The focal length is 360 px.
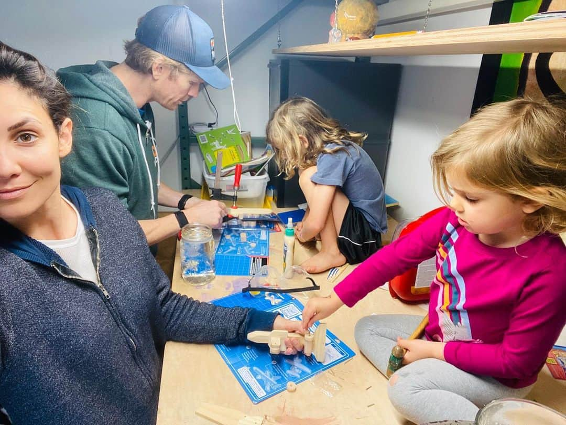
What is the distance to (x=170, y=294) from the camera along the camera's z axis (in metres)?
0.88

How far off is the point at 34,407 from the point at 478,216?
0.80 meters

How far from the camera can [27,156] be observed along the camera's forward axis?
0.58 metres

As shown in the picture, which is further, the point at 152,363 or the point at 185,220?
the point at 185,220

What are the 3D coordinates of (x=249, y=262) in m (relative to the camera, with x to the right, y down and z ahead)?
(-0.11, 0.16, 1.17)

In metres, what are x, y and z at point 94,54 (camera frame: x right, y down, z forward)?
(-0.85, -0.71, 1.64)

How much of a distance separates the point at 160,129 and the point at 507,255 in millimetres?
1632

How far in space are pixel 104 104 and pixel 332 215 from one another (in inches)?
31.0

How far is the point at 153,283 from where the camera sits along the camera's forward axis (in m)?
0.84

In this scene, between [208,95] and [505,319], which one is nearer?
[505,319]

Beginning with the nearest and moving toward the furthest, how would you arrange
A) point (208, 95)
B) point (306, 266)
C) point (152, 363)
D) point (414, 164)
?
1. point (152, 363)
2. point (306, 266)
3. point (414, 164)
4. point (208, 95)

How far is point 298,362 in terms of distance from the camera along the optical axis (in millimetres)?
780

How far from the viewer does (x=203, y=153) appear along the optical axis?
1739 mm

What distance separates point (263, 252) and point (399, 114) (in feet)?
2.87

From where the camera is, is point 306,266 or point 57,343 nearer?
point 57,343

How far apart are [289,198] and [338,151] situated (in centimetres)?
42

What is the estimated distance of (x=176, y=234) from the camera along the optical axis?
133 cm

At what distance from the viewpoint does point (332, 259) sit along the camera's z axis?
1.19m

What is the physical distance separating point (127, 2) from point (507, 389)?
190 cm

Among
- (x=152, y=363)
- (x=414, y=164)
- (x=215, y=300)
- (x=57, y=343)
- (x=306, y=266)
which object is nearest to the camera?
(x=57, y=343)

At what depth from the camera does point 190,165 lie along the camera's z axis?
192 cm

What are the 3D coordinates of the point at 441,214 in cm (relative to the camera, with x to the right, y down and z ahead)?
(34, 0, 79)

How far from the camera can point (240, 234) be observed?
4.44 ft
